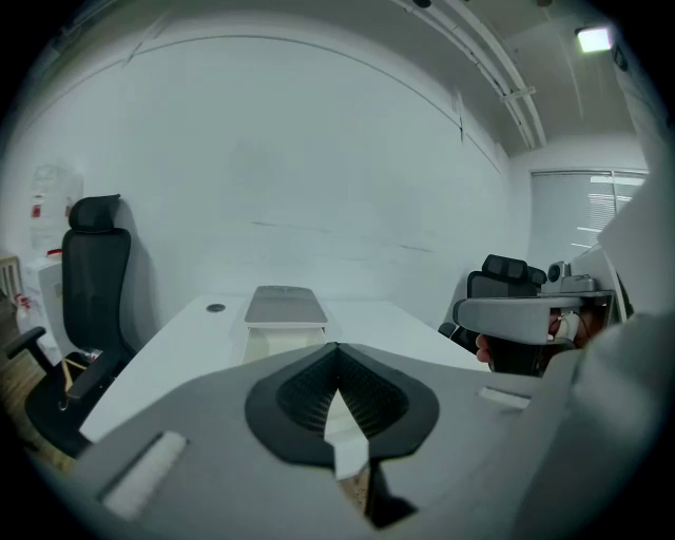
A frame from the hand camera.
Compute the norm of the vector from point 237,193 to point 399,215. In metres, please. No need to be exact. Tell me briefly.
The 3D distance between point 237,193 and point 399,215 comes to 0.76 m.
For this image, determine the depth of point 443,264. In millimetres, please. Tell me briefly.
The depth of point 443,264 is 980 mm.
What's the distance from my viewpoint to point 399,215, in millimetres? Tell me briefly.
Along the camera's viewing axis, point 399,215 is 784 mm out.
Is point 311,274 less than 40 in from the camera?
Yes
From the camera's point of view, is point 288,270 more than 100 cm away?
No
